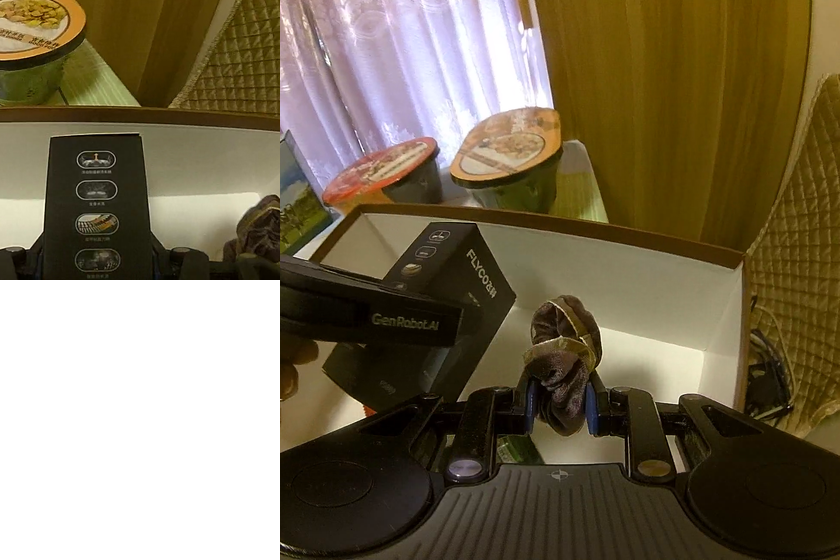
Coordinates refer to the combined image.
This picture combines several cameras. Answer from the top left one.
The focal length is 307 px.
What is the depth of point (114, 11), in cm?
52.7
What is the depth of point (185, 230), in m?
0.255
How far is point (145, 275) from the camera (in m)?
0.102
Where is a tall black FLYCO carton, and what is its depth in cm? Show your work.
Position in the image: (98, 225)
Edges: (44, 227), (149, 227)
Span in pixels = 149 - 44 = 105 px
True span: about 4.0 cm
Distance from the camera = focal length * true span / span in pixels = 307 * 4.0 / 105 = 11.7 cm
